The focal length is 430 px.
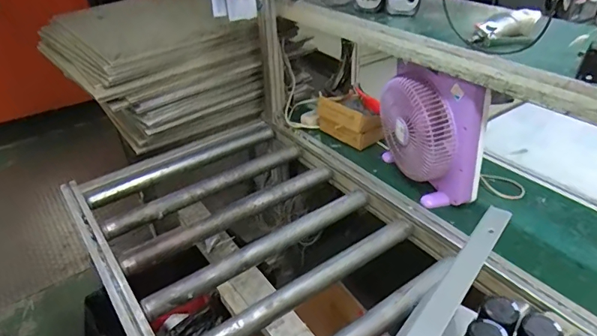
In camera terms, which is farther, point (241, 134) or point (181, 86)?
point (241, 134)

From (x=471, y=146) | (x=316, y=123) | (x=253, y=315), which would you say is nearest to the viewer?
(x=253, y=315)

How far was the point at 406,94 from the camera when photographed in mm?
998

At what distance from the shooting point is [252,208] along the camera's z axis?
1106mm

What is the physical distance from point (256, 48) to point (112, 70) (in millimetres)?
456

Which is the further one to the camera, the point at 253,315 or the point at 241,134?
the point at 241,134

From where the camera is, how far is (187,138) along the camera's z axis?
1.42 m

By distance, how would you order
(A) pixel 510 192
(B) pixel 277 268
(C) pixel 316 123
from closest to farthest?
(A) pixel 510 192 → (C) pixel 316 123 → (B) pixel 277 268

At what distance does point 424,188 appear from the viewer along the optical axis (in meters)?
1.04

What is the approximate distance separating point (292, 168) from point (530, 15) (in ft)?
2.96

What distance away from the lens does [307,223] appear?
103.8cm

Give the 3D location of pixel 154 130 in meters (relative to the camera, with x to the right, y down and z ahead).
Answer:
(-0.444, -0.115, 1.343)

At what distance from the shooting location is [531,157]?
121.2cm

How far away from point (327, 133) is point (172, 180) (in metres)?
0.50

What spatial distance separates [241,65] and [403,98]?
0.60 meters

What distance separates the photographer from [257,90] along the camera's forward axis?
1.47 meters

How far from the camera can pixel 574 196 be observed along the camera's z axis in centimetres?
106.4

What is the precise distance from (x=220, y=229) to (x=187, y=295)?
0.682ft

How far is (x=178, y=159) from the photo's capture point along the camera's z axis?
1.34 metres

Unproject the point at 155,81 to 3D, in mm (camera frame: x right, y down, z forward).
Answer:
(-414, -251, 1260)

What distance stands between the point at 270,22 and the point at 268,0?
69mm

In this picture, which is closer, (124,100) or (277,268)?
(124,100)

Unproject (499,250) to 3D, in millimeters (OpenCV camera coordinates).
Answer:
(436, 180, 944)
